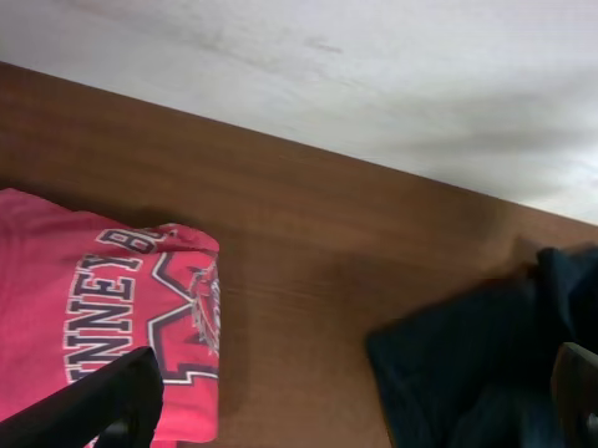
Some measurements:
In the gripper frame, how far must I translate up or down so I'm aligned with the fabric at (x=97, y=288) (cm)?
down 12.3 cm
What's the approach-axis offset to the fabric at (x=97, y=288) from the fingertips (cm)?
approximately 20.6 cm
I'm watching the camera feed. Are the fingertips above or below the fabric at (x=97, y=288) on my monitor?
below
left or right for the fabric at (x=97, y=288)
left
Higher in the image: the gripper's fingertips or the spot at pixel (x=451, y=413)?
the gripper's fingertips
